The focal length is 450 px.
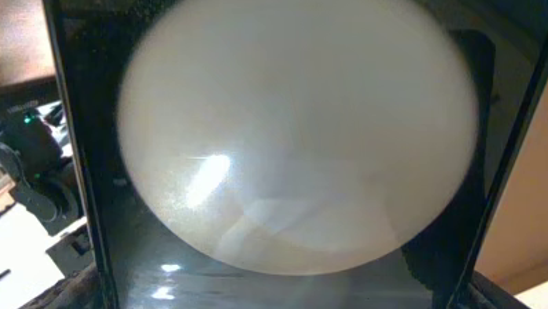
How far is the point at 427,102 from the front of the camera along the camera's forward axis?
0.07 meters

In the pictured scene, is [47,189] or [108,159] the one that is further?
[47,189]

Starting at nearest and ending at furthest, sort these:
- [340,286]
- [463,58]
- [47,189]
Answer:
1. [463,58]
2. [340,286]
3. [47,189]

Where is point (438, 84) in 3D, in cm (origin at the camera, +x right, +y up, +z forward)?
(2.5, 1.0, 6.6)

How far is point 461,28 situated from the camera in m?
0.06

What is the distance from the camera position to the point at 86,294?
8.4 cm

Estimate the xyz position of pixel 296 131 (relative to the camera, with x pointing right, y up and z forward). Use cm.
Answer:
(0.4, 0.4, 6.9)

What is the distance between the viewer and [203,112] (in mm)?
68

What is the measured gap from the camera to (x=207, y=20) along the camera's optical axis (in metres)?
0.06

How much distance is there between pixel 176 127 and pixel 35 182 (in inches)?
19.12

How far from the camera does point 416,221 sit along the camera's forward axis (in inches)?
3.08

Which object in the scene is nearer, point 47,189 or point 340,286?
point 340,286

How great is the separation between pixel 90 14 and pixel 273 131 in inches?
1.23

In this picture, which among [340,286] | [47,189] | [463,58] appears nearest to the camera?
[463,58]

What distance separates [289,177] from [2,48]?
1.385 feet

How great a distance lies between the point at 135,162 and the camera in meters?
0.07

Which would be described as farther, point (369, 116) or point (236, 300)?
point (236, 300)

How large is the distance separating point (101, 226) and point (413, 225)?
56mm

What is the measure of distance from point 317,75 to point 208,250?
3.8 cm

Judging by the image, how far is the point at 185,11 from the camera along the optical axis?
0.204ft

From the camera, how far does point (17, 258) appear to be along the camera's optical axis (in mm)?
538

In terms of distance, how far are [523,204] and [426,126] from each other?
0.94 m

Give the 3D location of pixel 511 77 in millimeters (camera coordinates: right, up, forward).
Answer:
(36, 11, 65)
